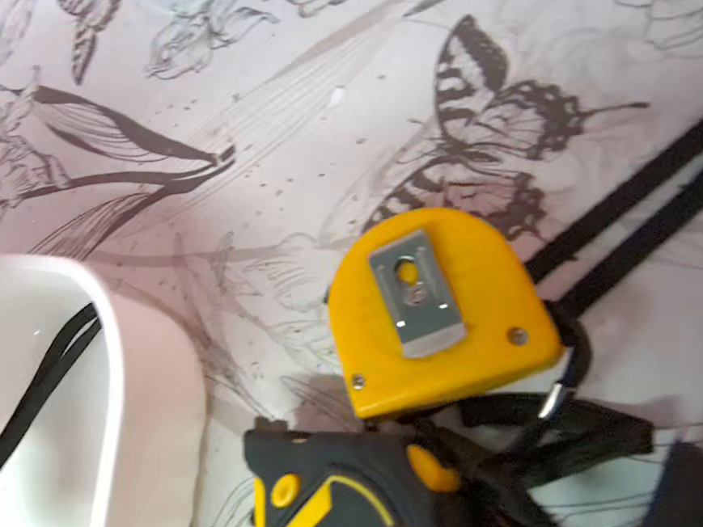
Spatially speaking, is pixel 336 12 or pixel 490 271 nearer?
pixel 490 271

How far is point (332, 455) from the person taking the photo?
16.9 cm

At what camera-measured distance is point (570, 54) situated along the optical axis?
0.203 m

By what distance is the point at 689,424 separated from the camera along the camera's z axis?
172 mm

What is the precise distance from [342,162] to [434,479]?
0.378 feet

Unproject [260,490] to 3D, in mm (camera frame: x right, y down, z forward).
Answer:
(-30, 70, 180)

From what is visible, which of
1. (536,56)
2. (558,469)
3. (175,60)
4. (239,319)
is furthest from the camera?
(175,60)

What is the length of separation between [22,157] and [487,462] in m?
0.323

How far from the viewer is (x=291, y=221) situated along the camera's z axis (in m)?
0.230

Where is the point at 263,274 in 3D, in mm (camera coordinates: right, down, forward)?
(-38, 4, 231)

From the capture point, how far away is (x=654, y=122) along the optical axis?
7.50 inches

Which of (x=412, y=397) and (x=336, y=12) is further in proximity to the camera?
(x=336, y=12)

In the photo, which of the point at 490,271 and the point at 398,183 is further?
the point at 398,183

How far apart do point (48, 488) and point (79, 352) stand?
67mm

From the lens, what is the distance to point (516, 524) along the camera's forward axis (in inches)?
6.73

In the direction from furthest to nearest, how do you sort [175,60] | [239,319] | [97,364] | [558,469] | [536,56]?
[175,60] > [97,364] > [239,319] > [536,56] > [558,469]

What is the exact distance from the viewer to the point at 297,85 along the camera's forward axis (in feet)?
0.798

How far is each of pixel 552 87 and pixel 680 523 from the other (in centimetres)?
12.1

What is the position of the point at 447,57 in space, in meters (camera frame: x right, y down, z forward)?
(0.031, -0.070, 0.219)

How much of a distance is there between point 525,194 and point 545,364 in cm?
5.5

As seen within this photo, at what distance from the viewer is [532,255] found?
0.638ft

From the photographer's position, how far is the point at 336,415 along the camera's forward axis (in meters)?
0.207

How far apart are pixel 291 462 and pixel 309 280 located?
0.070 m
